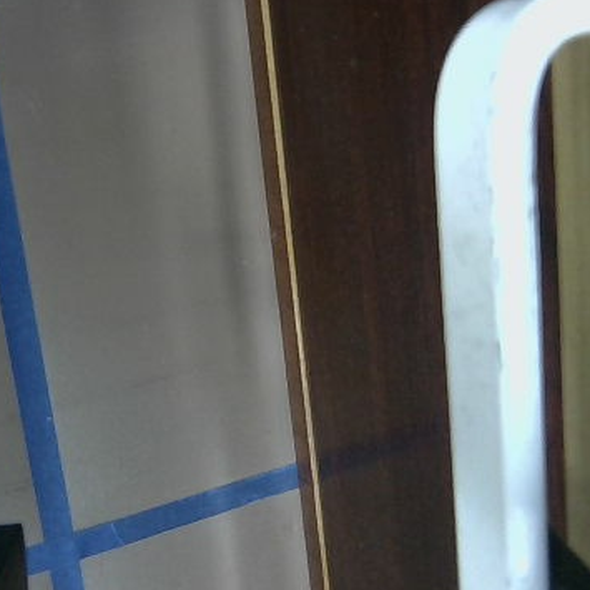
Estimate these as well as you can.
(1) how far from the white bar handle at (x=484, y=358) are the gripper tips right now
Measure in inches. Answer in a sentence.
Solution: Distance from the claw tips to the white bar handle at (x=484, y=358) is estimated at 2.7 inches.
